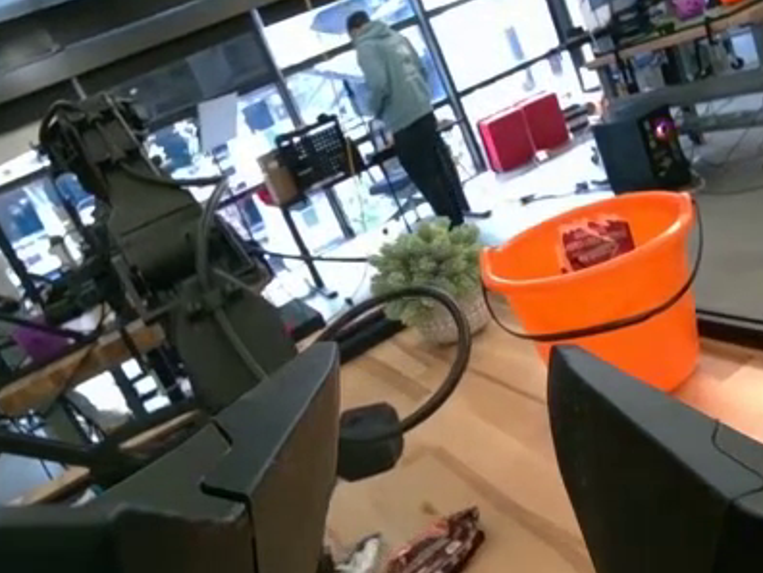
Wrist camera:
> Tell me how much farther the gripper must advance to line up with the dark brown candy bar @ <426, 564>. I need it in centimeters. Roughly is fine. Answer in JSON.
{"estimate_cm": 21}
